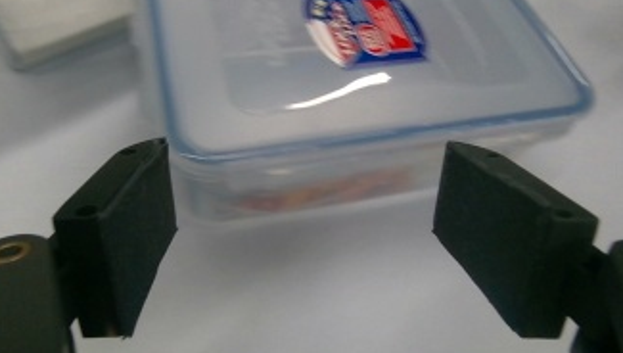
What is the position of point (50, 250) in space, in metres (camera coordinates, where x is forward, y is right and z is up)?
(0.069, -0.046, -0.013)

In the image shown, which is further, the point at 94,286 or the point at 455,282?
the point at 455,282

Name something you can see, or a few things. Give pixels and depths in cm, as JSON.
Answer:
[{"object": "box", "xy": [351, 54], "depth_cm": 18.0}]

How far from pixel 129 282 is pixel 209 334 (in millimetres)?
107

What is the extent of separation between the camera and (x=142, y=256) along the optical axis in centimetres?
8.5

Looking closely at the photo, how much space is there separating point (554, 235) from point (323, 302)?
129mm

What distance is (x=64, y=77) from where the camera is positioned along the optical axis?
0.226 metres

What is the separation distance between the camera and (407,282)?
0.206 metres

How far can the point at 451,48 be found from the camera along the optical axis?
0.195m

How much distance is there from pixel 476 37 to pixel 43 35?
0.229m

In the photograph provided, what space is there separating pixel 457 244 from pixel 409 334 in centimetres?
10.6

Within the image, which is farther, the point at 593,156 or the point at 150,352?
the point at 593,156

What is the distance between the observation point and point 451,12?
209mm

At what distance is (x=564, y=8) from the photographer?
36.3 cm

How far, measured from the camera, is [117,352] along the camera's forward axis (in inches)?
6.35

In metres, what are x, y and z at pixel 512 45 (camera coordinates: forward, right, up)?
(0.206, 0.095, 0.063)

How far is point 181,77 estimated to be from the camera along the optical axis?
15.7 cm

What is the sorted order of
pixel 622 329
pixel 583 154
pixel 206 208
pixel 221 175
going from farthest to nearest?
pixel 583 154, pixel 206 208, pixel 221 175, pixel 622 329
